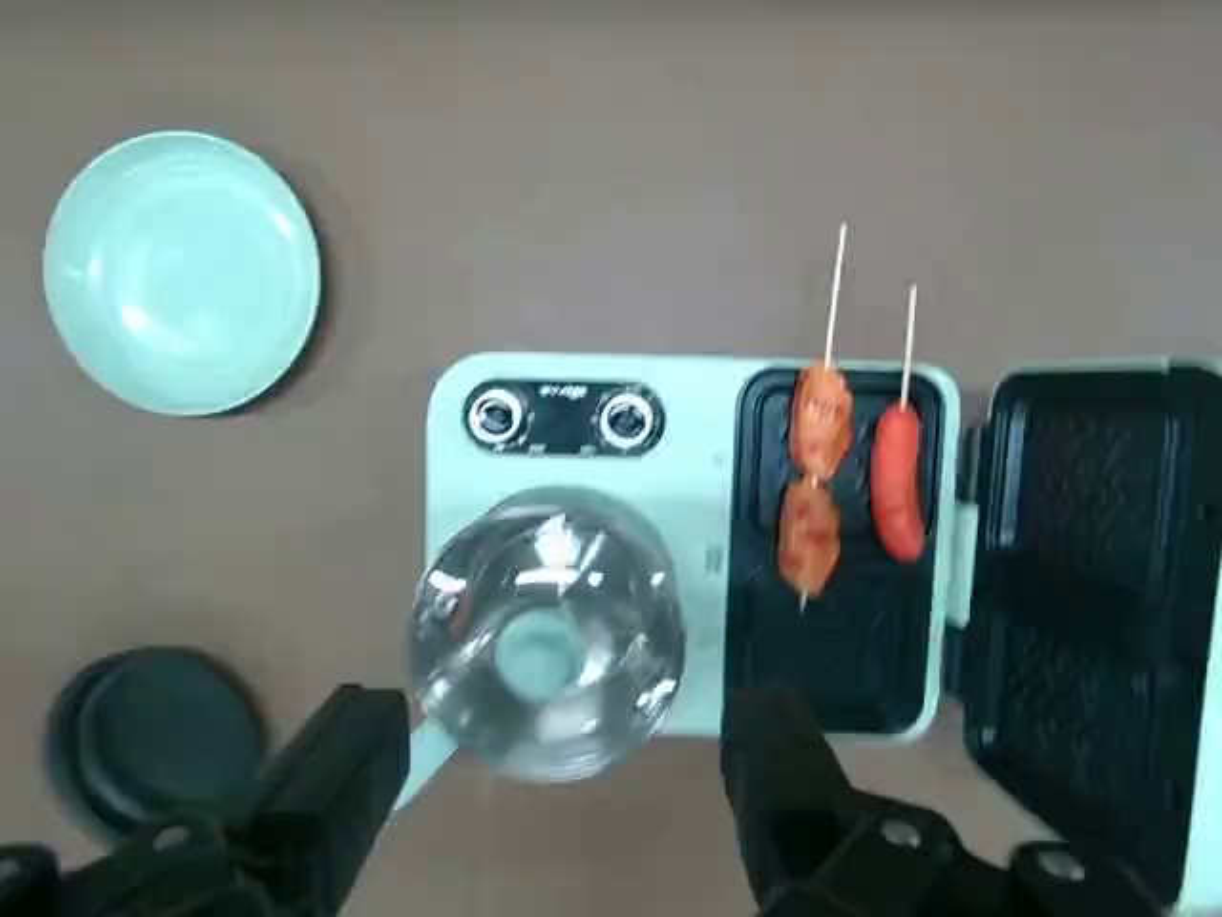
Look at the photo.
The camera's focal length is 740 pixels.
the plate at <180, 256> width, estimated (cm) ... 20
